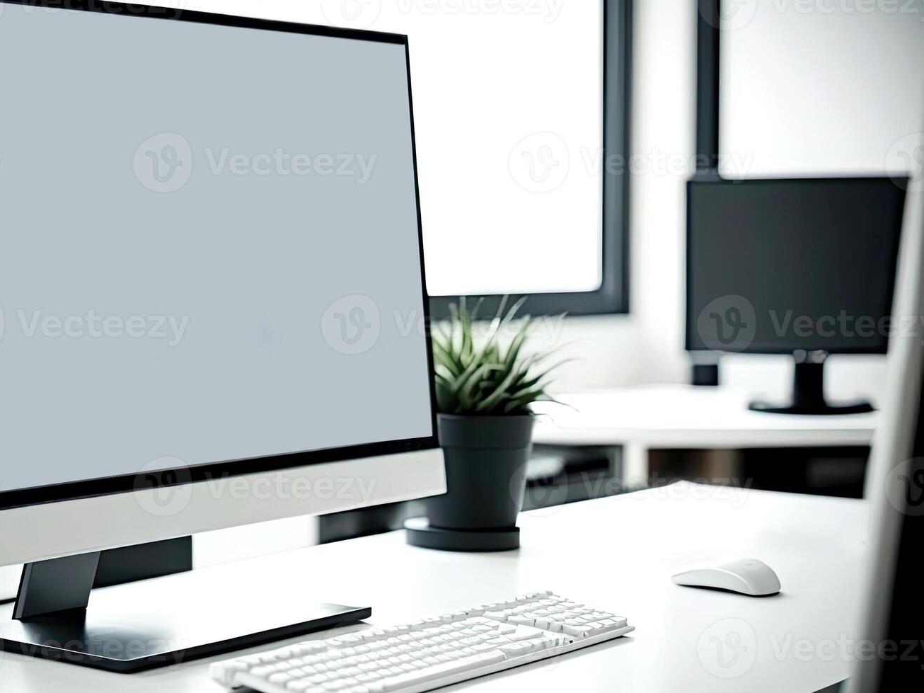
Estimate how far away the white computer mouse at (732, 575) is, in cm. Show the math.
Endpoints: (673, 575), (780, 591)
Actual size: about 10.9 cm
Size in the image = sqrt((780 - 673)^2 + (591 - 575)^2) = 108 px
Focal length: about 2930 px
Distance = focal length * actual size / size in the image = 2930 * 10.9 / 108 = 295.7 cm
